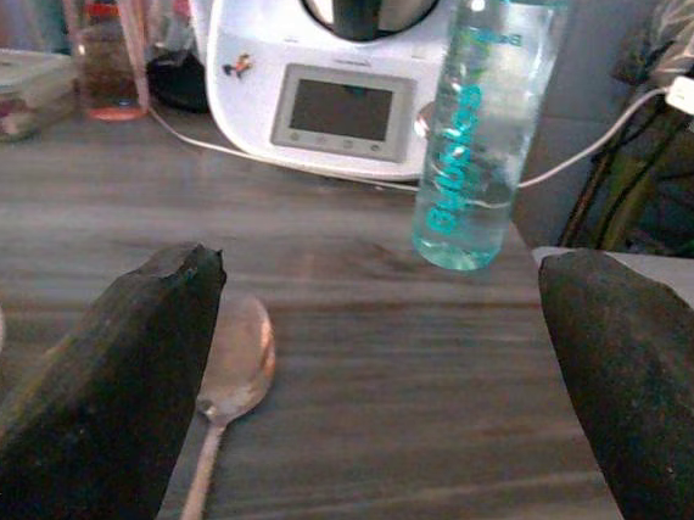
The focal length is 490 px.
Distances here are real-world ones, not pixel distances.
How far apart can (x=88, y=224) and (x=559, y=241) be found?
707 millimetres

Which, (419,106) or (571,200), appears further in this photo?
(571,200)

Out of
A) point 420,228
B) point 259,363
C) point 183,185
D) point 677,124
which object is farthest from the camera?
point 677,124

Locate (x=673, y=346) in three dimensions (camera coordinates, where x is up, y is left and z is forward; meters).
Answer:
(-0.011, -0.043, 0.065)

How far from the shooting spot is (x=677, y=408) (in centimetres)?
6.1

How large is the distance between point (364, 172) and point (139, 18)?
0.330 metres

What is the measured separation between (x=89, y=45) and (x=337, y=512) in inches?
21.36

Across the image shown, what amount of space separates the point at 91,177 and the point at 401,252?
0.907 feet

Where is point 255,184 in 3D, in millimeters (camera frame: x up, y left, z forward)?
(68, 83, 439)

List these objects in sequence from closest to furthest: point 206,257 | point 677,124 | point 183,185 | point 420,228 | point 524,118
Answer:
point 206,257 → point 524,118 → point 420,228 → point 183,185 → point 677,124

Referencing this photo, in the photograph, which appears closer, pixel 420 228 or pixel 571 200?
pixel 420 228

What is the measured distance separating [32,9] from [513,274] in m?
0.665

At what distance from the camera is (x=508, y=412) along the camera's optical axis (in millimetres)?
249

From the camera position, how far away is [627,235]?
0.666 m

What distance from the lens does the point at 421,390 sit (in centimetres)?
25.5

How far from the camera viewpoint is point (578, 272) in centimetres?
8.8

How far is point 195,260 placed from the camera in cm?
8.8

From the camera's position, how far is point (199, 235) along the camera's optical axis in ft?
1.176

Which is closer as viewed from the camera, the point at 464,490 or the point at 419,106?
the point at 464,490

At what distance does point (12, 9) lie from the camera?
0.606 meters

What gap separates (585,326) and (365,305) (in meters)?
0.230

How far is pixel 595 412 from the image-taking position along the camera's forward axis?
0.079 m

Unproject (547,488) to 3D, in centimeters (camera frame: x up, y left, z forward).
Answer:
(-9.9, -8.7, 21.4)
